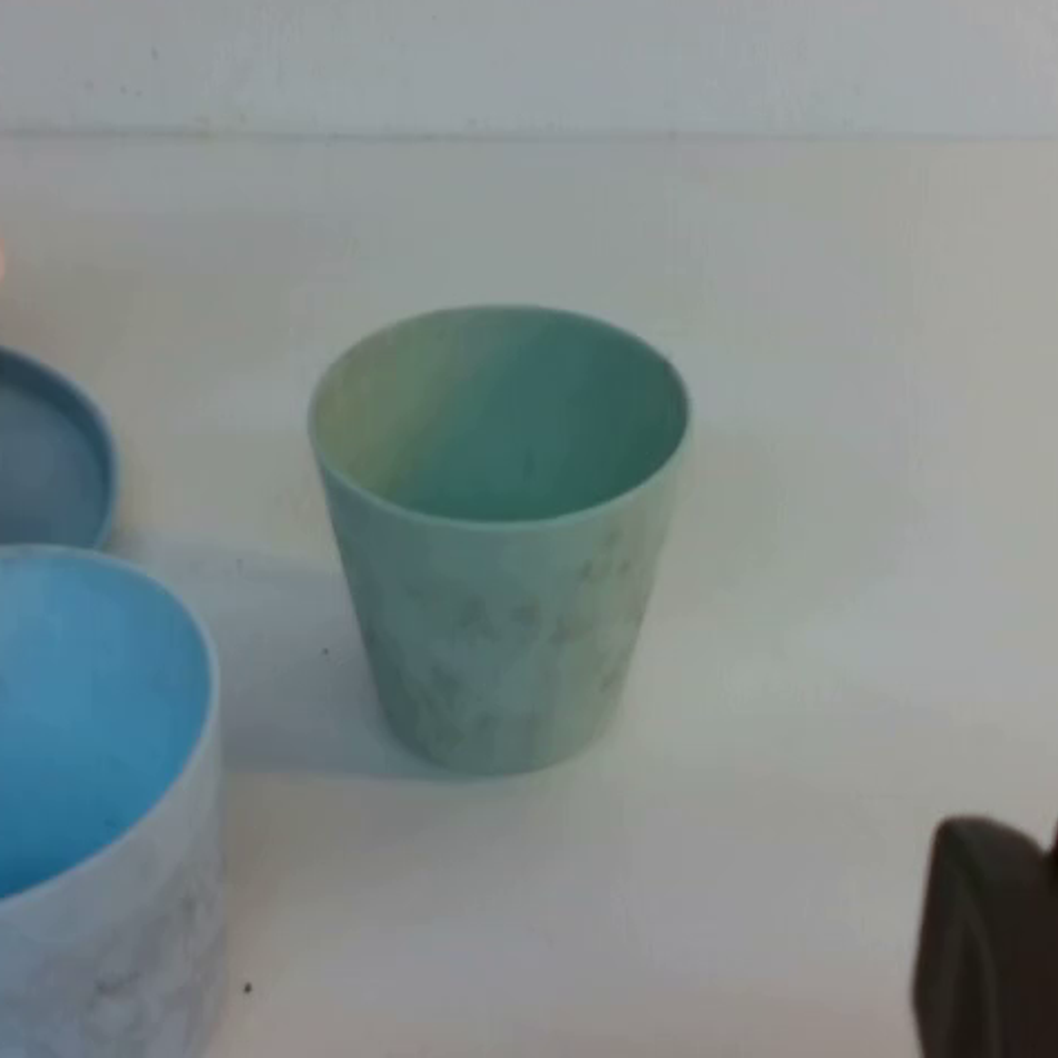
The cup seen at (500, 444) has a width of 7 cm.
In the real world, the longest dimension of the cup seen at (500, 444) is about 11 cm.
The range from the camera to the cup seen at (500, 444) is 33 cm.
